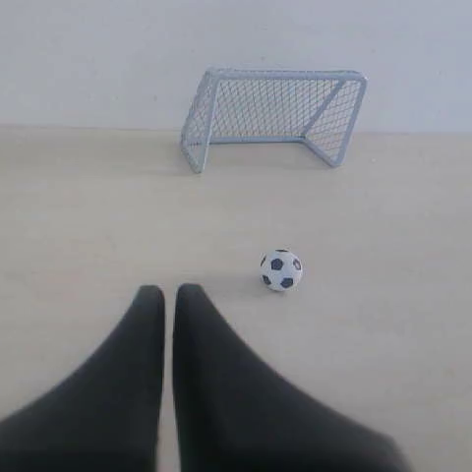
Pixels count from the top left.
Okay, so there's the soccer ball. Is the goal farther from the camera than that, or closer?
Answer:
farther
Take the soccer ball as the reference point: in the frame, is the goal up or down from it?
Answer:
up
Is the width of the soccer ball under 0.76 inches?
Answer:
no
